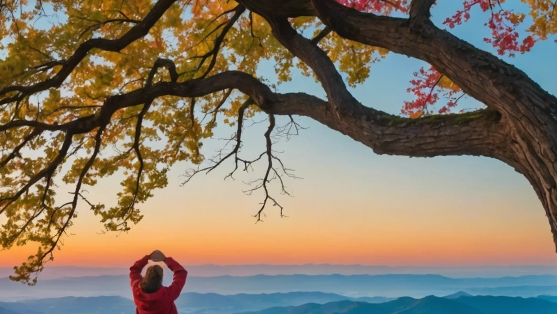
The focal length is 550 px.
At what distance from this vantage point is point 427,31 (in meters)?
8.40

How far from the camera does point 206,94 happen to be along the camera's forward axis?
409 inches

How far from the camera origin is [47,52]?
8105 mm

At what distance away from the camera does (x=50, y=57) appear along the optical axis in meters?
8.24

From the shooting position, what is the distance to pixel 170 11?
11.3 m

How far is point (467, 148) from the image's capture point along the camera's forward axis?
26.9 feet

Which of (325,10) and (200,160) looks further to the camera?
(200,160)

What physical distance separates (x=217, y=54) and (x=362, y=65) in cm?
329

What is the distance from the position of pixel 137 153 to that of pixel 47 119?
2.12 meters

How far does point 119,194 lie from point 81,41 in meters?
3.20

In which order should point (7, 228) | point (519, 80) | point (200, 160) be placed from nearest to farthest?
point (519, 80), point (7, 228), point (200, 160)

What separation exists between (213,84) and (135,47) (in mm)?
1722

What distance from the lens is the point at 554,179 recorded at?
25.3 ft

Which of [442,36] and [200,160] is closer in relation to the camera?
[442,36]

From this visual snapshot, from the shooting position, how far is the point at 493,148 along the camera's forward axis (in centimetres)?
813

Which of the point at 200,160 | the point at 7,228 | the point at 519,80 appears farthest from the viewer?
the point at 200,160

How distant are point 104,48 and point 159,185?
3277mm

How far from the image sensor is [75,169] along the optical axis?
422 inches

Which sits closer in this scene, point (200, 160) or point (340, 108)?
point (340, 108)

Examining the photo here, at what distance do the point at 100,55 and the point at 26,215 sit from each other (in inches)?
134

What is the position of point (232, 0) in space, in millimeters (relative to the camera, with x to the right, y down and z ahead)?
(-1155, -3632, 13122)

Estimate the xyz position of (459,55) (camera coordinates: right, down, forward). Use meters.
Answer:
(2.38, -1.35, 8.12)

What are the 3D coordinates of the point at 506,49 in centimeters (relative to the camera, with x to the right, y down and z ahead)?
(513, -243, 1404)
